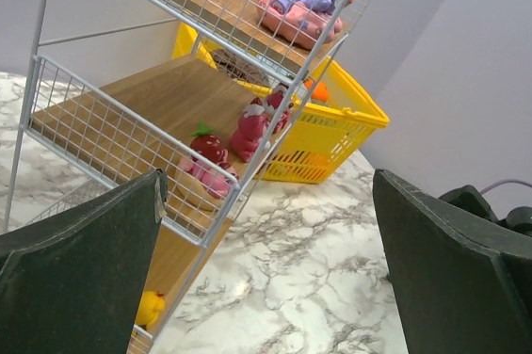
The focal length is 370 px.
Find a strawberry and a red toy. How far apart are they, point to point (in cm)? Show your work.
Strawberry: pixel (207, 144), depth: about 33.0 cm
Red toy: pixel (253, 123), depth: about 40.2 cm
Gap in the image plane: about 4.1 cm
Depth gap = 40.2 - 33.0 = 7.2 cm
Distance = sqrt(gap in the image plane^2 + depth gap^2) = sqrt(4.1^2 + 7.2^2) = 8.3 cm
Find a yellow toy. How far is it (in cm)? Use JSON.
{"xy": [153, 299], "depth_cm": 43.4}
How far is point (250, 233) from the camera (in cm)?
69.5
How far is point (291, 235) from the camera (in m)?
0.743
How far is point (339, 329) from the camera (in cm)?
61.6
